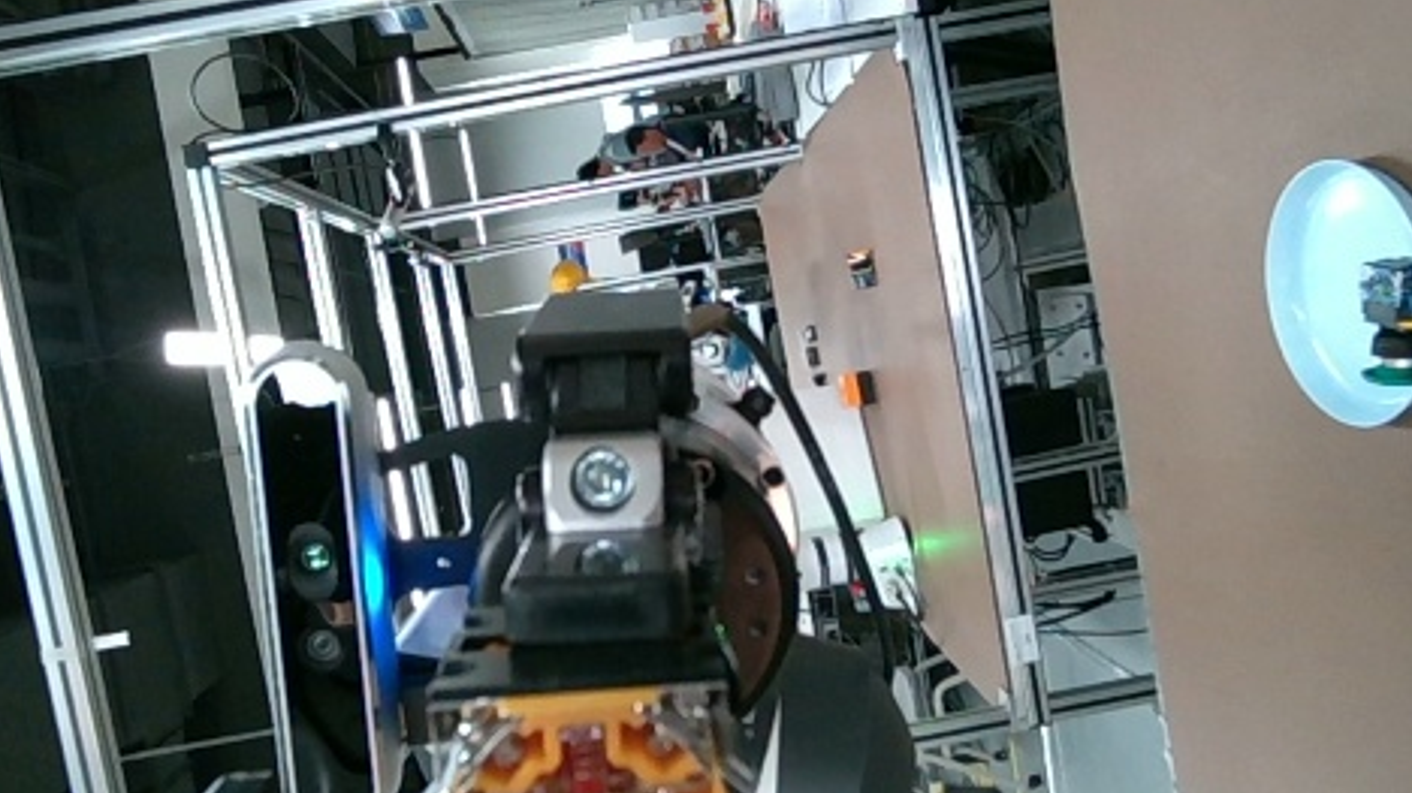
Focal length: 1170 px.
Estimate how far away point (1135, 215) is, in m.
1.130
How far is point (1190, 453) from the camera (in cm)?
110.5
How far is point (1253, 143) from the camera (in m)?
0.901
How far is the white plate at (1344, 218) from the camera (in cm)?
79.9
